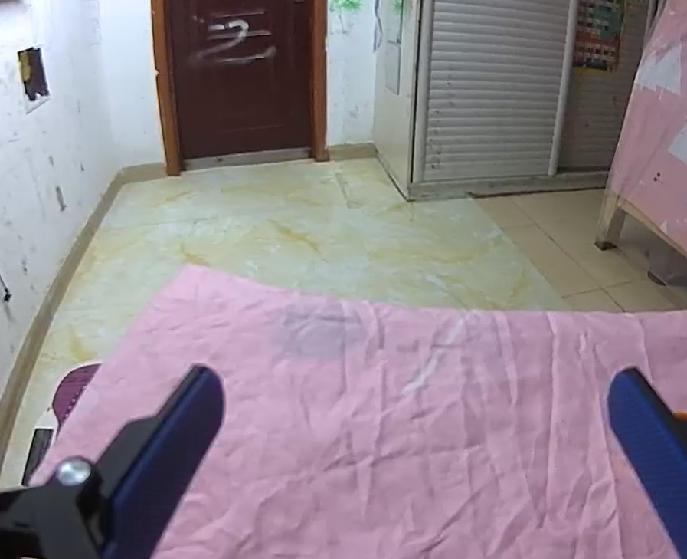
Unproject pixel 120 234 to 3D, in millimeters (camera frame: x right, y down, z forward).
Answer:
(-996, -182, 1927)

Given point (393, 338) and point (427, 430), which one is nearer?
point (427, 430)

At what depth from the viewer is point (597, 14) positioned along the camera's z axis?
5.727 feet

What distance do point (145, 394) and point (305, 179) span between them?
85.67 inches

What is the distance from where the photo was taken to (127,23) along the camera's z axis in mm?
1931

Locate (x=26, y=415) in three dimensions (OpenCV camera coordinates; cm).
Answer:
(-92.7, 40.0, 109.6)

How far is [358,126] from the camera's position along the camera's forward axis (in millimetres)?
2508

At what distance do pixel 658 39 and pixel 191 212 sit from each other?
6.756 ft

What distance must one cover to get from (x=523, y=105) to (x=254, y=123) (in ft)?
4.540

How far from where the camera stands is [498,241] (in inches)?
71.50

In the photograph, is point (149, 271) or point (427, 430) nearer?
point (427, 430)

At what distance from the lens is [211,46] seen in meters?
2.141

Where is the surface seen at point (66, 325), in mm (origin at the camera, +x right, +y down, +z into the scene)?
(-963, 170, 1424)

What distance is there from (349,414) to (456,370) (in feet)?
0.212

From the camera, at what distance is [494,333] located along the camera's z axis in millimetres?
269

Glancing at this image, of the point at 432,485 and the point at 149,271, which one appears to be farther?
the point at 149,271

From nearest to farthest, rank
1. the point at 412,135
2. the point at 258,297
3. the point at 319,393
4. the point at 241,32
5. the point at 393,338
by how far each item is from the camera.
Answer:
1. the point at 319,393
2. the point at 393,338
3. the point at 258,297
4. the point at 412,135
5. the point at 241,32

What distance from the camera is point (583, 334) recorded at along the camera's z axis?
26.3 cm

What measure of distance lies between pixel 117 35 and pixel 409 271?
1.842 m

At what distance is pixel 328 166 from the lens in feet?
8.076

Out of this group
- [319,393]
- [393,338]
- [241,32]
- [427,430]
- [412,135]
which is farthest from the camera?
[241,32]

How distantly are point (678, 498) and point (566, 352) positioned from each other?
7.80 inches

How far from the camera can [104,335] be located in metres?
1.397
